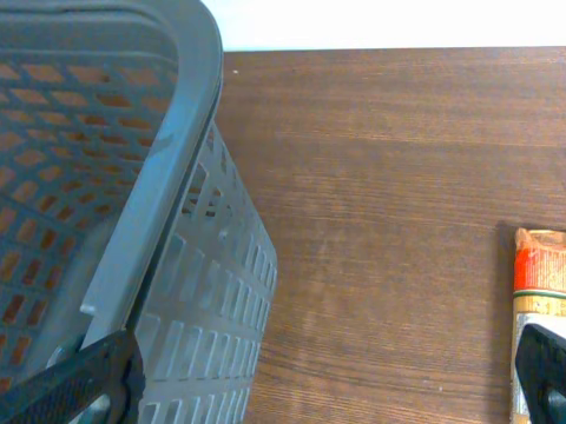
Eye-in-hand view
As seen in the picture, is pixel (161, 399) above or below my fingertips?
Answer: Below
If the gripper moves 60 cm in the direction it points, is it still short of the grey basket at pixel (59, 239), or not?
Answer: No
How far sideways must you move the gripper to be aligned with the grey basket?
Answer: 29.4 cm left
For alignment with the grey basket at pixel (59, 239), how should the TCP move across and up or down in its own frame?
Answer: 29.4 cm left, 13.4 cm down
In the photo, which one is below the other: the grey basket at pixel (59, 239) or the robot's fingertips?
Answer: The robot's fingertips
